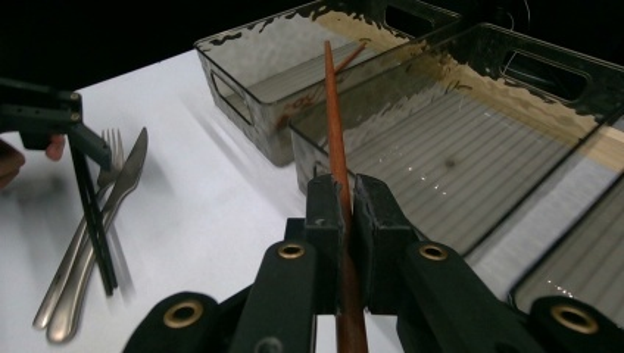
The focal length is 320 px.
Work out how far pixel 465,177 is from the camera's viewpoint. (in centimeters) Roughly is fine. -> 29
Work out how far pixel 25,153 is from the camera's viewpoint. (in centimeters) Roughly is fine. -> 35
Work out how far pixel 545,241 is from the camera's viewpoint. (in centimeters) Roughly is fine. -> 25
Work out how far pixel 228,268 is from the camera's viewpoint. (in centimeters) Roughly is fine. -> 25
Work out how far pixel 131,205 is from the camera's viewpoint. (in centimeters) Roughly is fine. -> 30
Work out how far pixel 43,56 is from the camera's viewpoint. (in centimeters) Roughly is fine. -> 45
